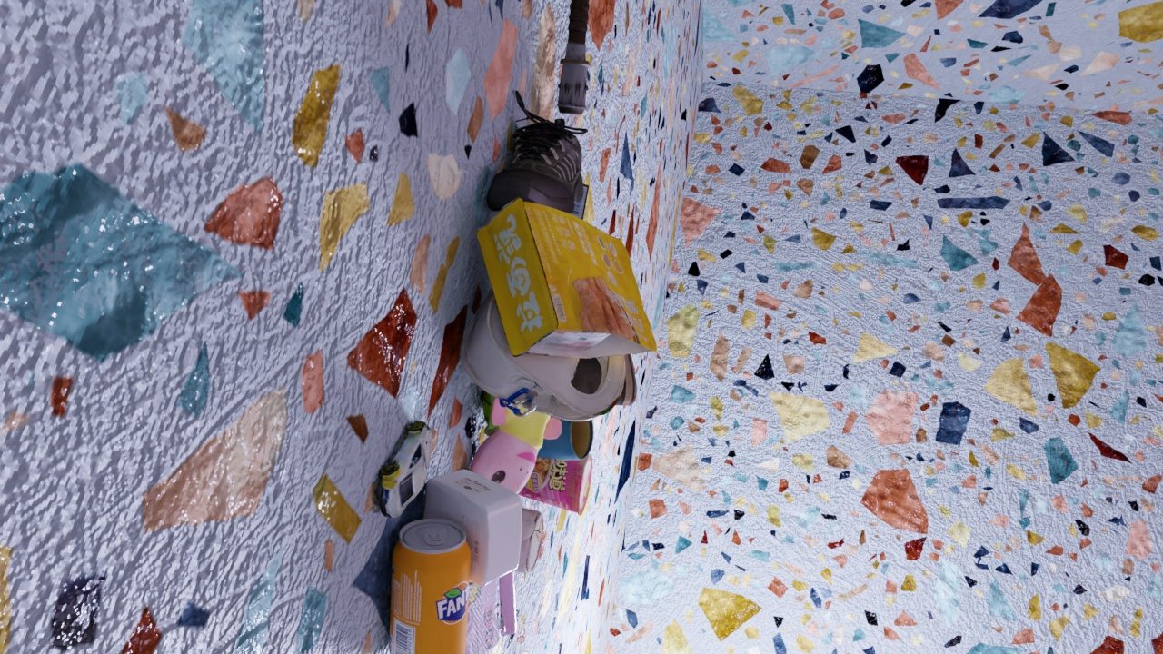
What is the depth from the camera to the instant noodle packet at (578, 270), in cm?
97.4
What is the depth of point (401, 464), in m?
0.802
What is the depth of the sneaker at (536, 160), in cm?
103.1
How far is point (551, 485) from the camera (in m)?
1.270
